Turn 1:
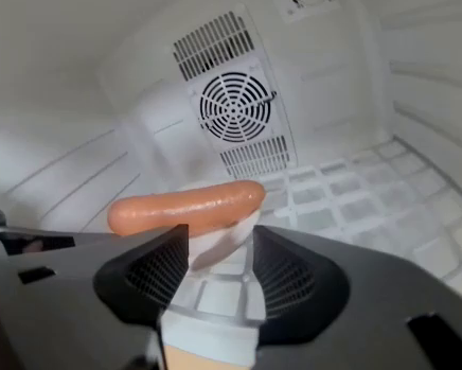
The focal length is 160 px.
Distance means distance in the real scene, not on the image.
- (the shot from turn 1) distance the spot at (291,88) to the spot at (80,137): 10 in
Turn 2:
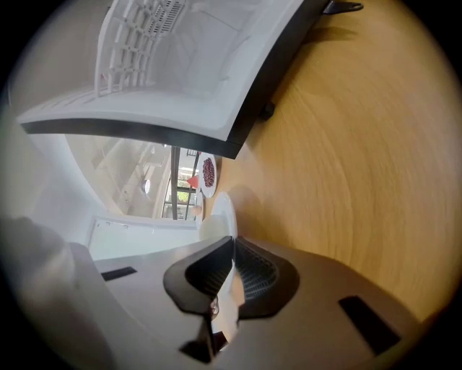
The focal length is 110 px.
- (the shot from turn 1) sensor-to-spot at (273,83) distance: 6 in
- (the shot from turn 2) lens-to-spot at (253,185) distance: 5 in
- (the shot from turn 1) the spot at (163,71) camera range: 6 in
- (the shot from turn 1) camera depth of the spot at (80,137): 6 in
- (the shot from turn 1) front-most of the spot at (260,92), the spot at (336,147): the spot at (260,92)
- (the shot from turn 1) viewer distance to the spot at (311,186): 6 in
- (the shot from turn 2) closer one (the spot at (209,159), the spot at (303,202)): the spot at (303,202)
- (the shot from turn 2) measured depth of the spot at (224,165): 9 in
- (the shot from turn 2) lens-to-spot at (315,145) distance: 3 in
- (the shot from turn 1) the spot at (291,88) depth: 6 in
